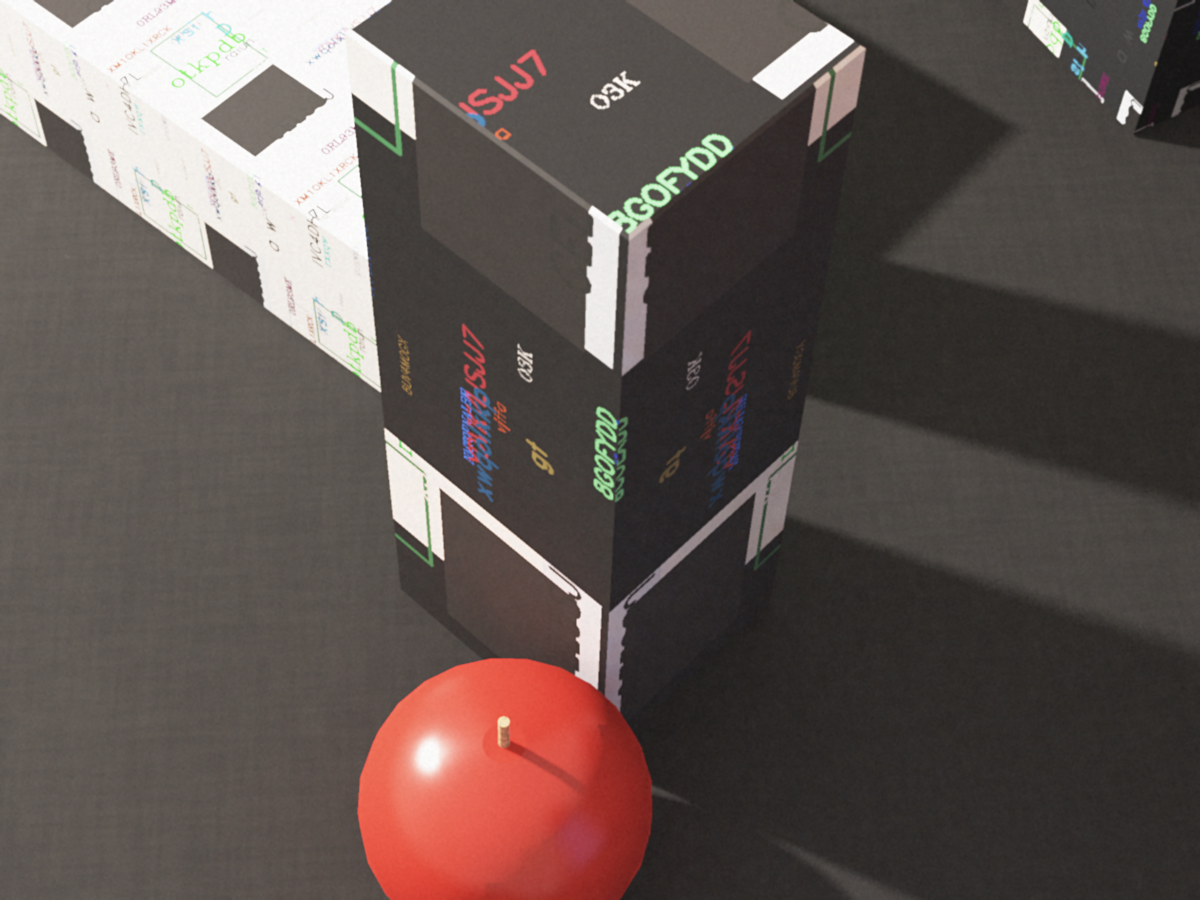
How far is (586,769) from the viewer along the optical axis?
0.484 m

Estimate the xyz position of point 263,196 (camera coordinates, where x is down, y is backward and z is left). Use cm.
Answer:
(-6.8, -58.1, 9.0)

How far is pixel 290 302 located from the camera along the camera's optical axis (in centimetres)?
61.4

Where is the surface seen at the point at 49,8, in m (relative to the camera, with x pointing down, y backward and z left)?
(-0.124, -0.611, 0.154)

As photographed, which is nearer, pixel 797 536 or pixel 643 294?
pixel 643 294

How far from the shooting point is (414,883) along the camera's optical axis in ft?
1.585

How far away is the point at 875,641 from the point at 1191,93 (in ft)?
0.723

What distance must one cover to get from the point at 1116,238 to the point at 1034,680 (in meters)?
0.155

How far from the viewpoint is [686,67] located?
0.404 meters

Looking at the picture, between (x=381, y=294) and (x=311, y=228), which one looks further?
(x=311, y=228)

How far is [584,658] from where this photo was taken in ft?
1.688

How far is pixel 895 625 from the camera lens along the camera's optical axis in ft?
1.883

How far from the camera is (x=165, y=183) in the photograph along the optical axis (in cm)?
61.9

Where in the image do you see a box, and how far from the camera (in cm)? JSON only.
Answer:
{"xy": [597, 312], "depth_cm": 40.6}

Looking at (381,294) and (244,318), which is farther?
(244,318)

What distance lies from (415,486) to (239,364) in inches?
4.52

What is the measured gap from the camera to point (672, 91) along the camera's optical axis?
40.1 centimetres

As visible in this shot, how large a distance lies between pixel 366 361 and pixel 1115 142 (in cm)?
24.4
